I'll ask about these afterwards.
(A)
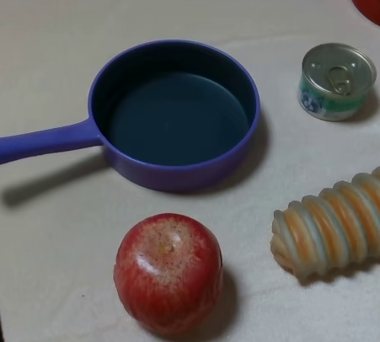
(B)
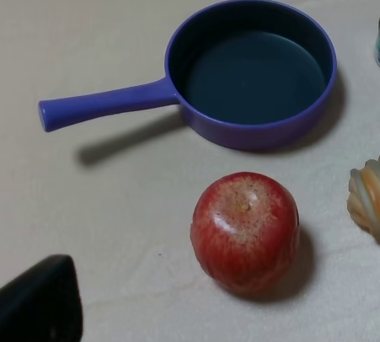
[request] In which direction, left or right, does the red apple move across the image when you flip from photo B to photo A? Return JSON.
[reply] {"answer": "left"}
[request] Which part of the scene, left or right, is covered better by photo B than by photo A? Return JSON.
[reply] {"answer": "left"}
